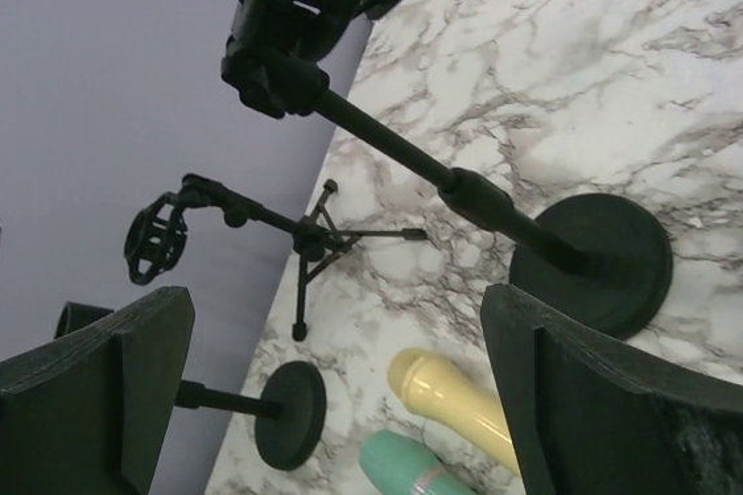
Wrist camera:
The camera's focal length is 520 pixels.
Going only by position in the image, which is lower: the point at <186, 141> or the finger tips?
The finger tips.
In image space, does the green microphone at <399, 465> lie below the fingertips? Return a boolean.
True.
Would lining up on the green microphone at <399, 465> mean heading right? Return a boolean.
True
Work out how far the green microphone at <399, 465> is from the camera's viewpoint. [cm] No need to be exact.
37 cm.
